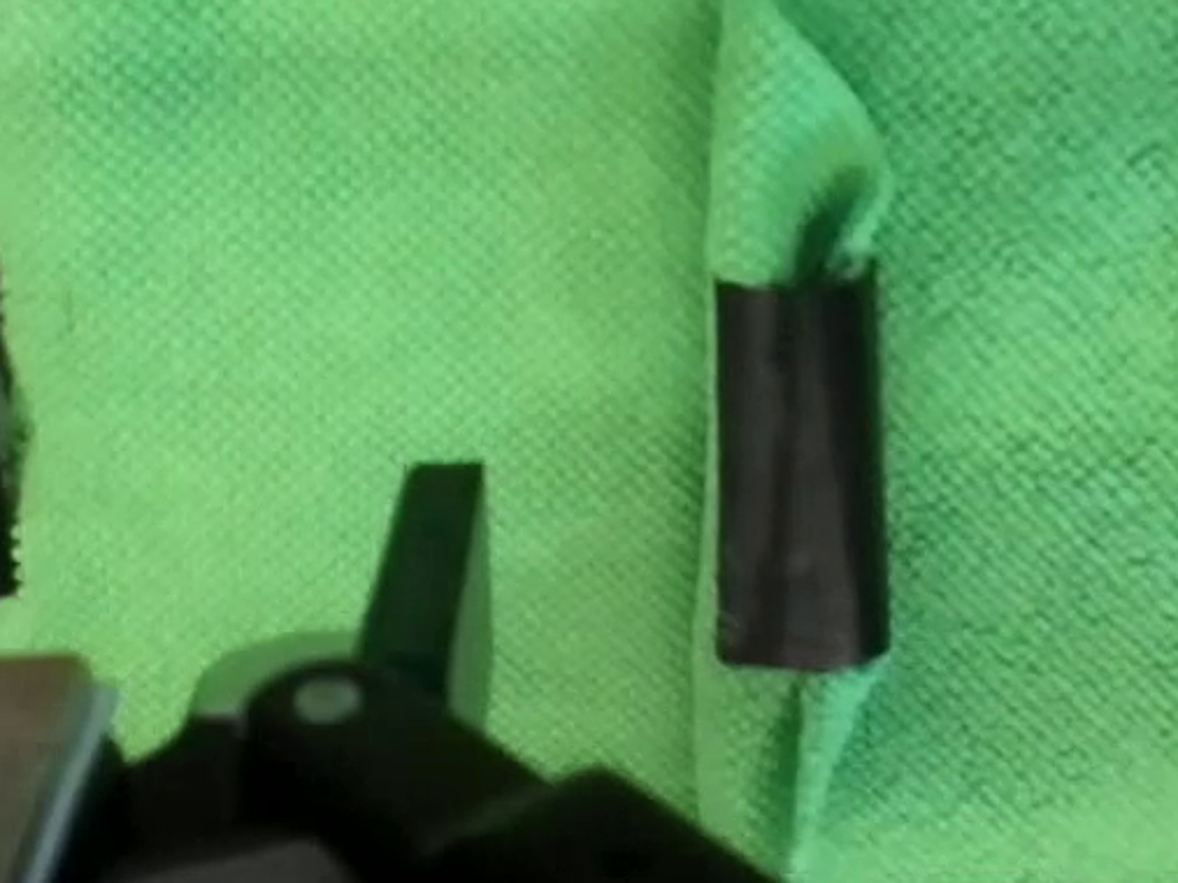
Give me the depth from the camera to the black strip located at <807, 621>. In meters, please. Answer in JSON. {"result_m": 0.207}
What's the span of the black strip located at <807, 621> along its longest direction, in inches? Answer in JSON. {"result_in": 1.9}
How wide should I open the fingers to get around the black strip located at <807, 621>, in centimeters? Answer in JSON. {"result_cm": 1.9}
